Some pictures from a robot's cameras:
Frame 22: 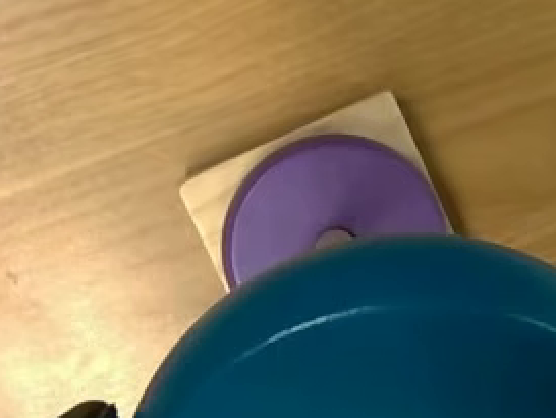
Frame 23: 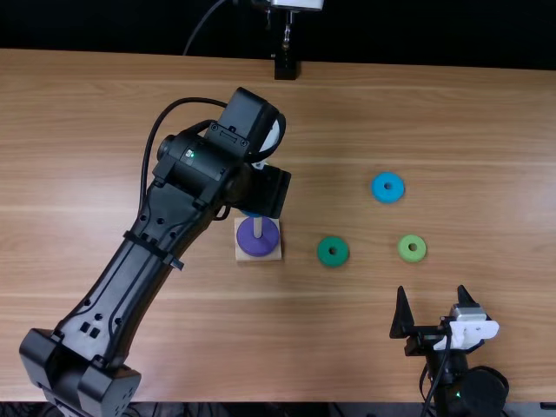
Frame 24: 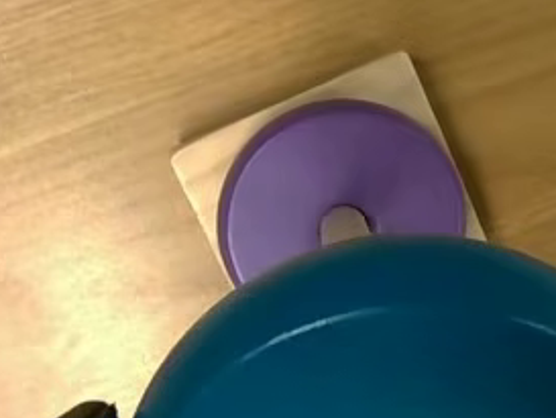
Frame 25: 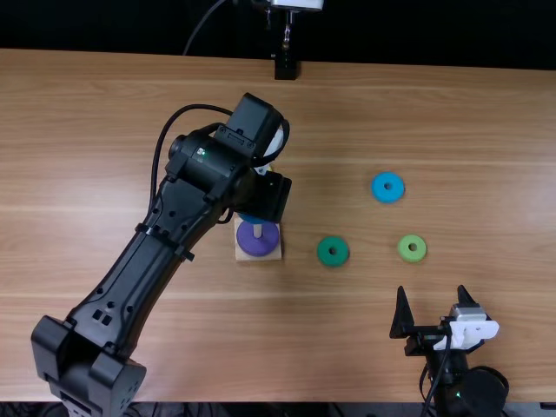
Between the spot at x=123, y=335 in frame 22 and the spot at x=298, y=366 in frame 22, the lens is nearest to the spot at x=298, y=366 in frame 22.
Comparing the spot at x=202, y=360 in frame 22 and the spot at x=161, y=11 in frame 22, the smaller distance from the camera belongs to the spot at x=202, y=360 in frame 22.
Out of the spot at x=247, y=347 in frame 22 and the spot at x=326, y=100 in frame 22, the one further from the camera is the spot at x=326, y=100 in frame 22.
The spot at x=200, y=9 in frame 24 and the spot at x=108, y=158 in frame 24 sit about 5.8 cm from each other.
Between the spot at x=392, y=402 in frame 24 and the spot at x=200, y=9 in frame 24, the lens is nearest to the spot at x=392, y=402 in frame 24.
